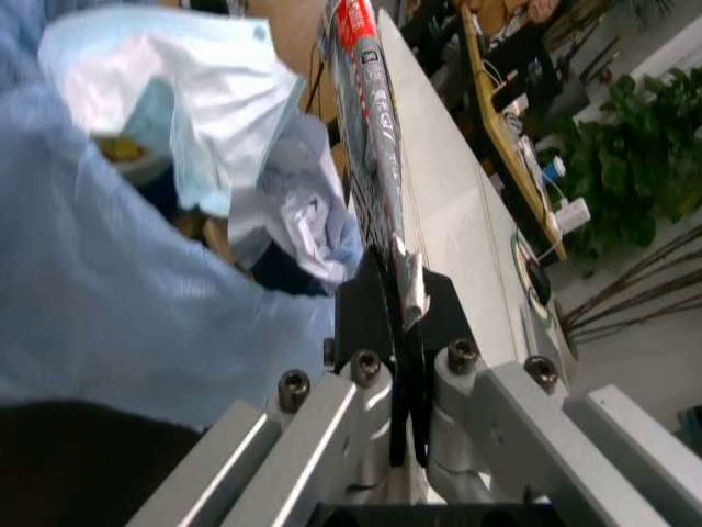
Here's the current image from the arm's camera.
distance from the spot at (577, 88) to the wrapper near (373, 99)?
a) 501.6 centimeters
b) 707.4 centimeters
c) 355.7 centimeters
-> c
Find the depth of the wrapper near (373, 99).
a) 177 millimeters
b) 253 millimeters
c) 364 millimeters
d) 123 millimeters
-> d
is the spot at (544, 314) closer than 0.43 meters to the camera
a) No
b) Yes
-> a
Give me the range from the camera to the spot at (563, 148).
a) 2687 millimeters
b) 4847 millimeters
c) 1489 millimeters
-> a
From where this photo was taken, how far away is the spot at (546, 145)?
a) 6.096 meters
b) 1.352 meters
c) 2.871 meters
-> c
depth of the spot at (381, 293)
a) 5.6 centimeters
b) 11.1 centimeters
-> b
